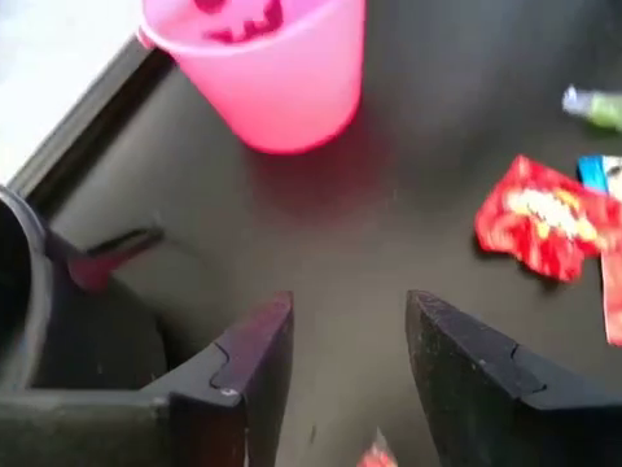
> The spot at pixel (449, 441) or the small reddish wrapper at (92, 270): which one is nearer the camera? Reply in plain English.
Of the spot at pixel (449, 441) and the small reddish wrapper at (92, 270), nearest the camera position is the spot at pixel (449, 441).
